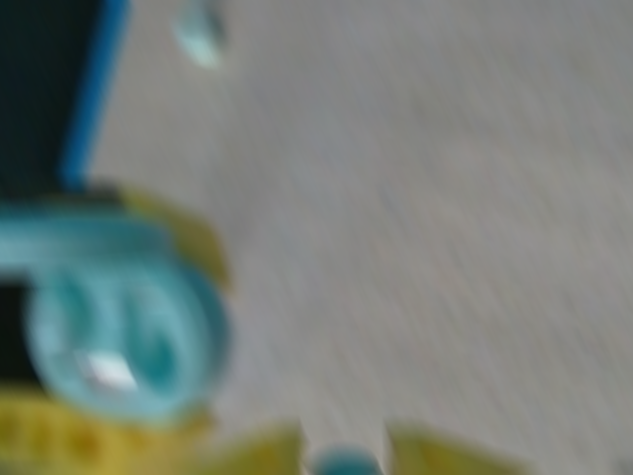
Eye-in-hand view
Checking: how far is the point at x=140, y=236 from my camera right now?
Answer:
The depth is 11.4 cm.
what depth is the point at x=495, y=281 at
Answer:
35.9 cm, roughly.
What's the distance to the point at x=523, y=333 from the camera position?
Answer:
I'd say 34.3 cm.
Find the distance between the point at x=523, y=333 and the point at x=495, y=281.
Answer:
Estimated: 3.6 cm.
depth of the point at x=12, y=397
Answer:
About 15.5 cm from the camera.
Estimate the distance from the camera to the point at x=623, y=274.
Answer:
I'd say 31.1 cm.
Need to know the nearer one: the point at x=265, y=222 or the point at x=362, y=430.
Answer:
That's the point at x=362, y=430.
